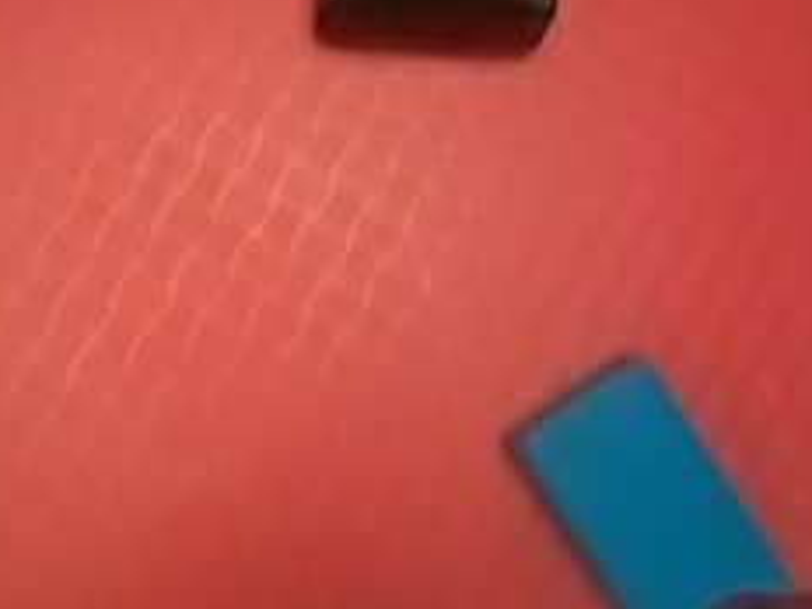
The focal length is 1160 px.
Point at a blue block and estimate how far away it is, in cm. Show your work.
Location: (631, 481)
Edge pixels: (588, 559), (722, 469)
Span in the image = sqrt((722 - 588)^2 + (559 - 469)^2) = 161 px
True span ≈ 3.0 cm
Distance = focal length * true span / span in the image = 1160 * 3.0 / 161 = 21.6 cm
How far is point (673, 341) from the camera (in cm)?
23.0
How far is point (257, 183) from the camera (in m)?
0.229
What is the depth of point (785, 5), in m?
0.232
